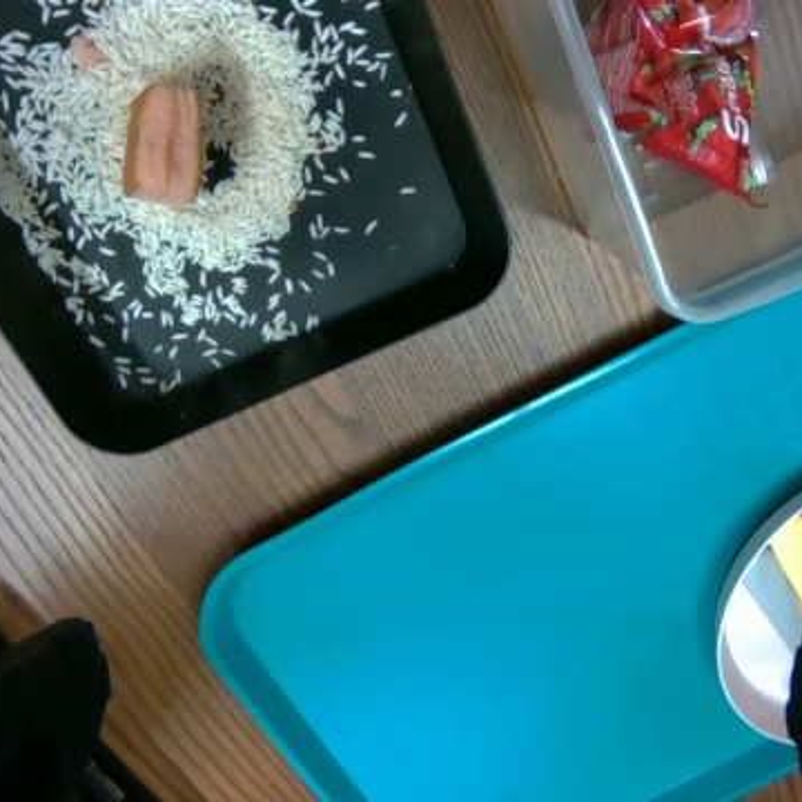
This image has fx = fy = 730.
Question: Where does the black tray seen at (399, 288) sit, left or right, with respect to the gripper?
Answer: Left

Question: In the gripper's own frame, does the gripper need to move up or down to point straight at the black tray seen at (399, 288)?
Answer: Down

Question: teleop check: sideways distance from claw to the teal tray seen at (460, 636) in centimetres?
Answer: 0.5 cm to the right

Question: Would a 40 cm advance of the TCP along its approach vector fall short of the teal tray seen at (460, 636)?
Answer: No

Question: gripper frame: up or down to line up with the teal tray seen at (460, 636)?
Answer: Down

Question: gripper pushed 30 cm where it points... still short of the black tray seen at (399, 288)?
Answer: No

